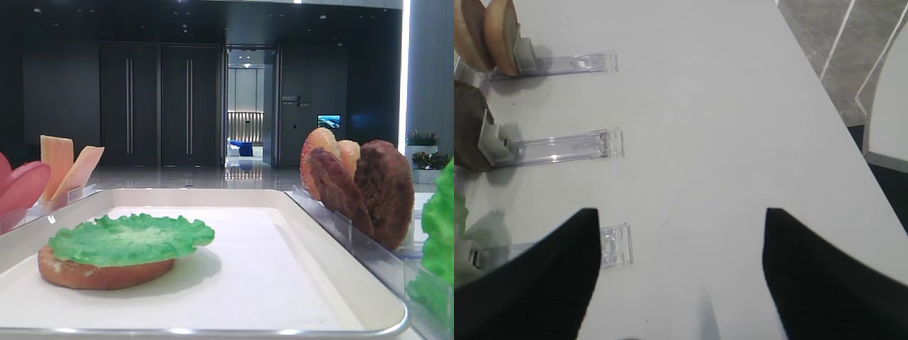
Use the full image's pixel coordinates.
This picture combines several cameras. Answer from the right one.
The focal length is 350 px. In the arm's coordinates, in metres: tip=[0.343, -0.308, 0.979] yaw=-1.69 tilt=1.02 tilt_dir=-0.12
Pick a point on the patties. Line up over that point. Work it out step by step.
Patties: pixel (469, 124)
Spot straight below the gripper: (680, 338)
Gap right in the image ≈ -0.205 m
Gap up in the image ≈ 0.177 m
Image right, in the arm's axes = (cos(yaw), sin(yaw)) = (cos(-1.69), sin(-1.69)) = (-0.119, -0.993)
Image up, in the arm's axes = (-sin(yaw), cos(yaw)) = (0.993, -0.119)
Move = gap right * image right + gap up * image up = -0.205 * (-0.119, -0.993) + 0.177 * (0.993, -0.119) = (0.200, 0.183) m
New position = tip + move = (0.343, -0.308) + (0.200, 0.183) = (0.543, -0.125) m
Length of the move = sqrt(0.200^2 + 0.183^2) = 0.271 m
Lined up already (within 0.02 m)? 0.271 >= 0.02, so no
